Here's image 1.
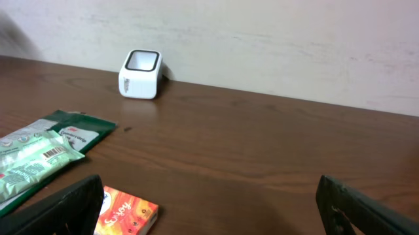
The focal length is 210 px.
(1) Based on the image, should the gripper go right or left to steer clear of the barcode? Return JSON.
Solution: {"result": "right"}
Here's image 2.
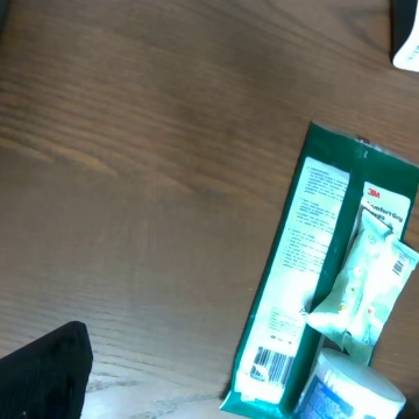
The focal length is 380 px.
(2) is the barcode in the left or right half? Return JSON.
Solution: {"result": "right"}
